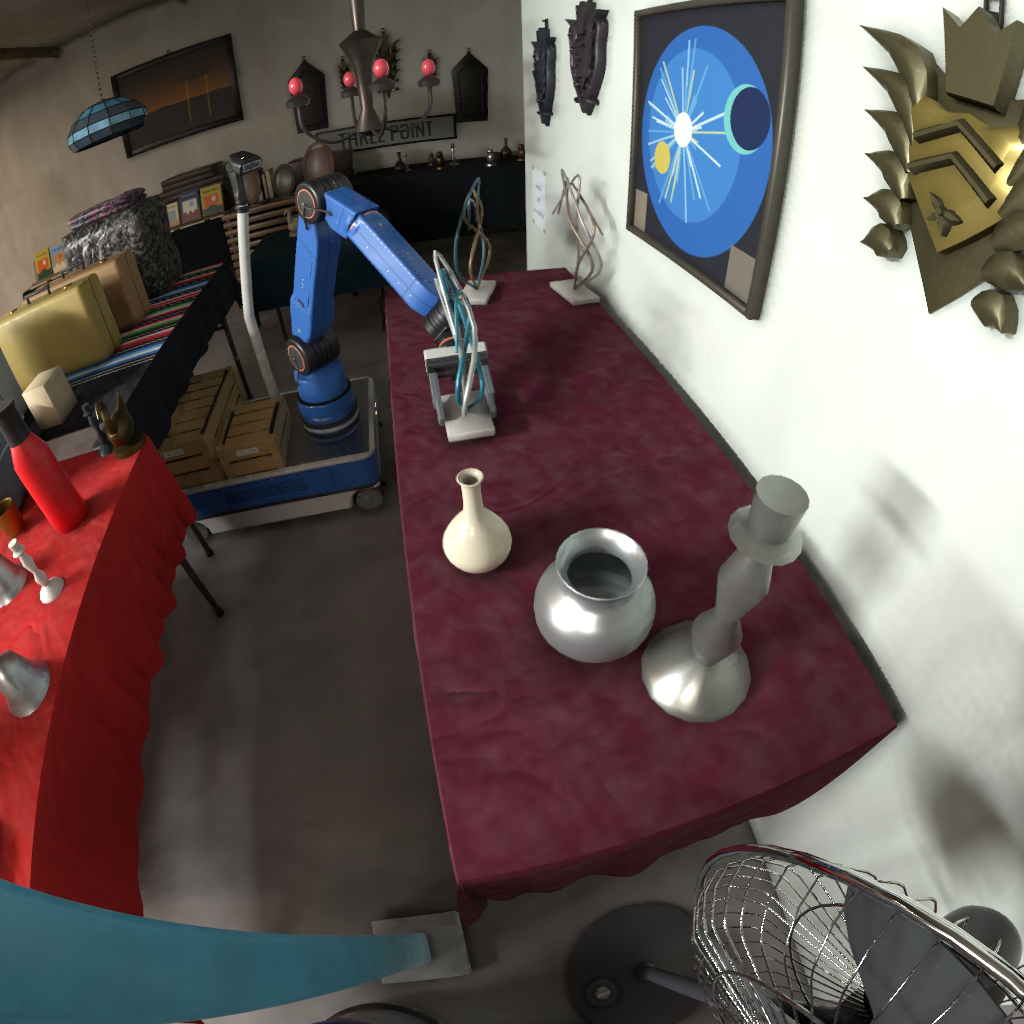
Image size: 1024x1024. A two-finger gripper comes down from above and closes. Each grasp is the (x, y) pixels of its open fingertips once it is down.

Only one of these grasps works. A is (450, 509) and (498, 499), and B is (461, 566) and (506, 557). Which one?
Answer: A

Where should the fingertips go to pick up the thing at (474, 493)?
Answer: [[453, 512], [495, 490]]

